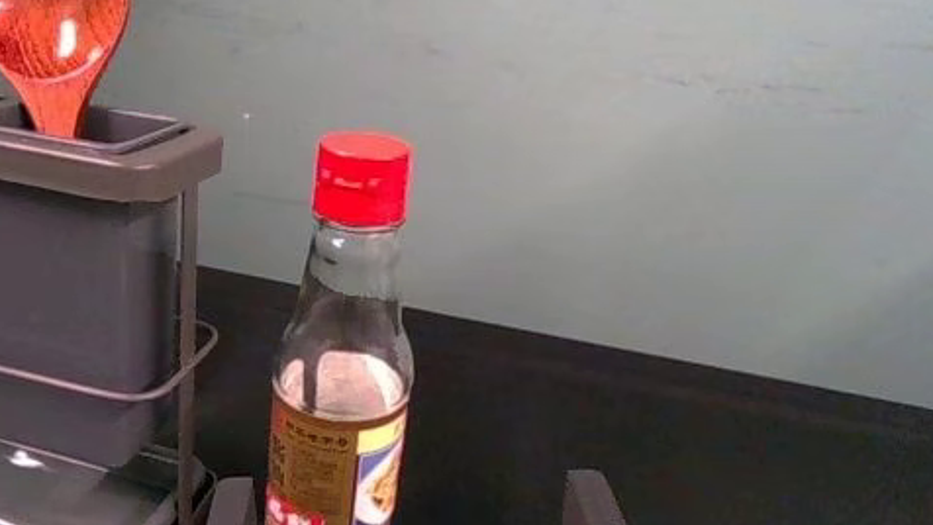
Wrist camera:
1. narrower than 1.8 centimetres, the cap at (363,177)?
no
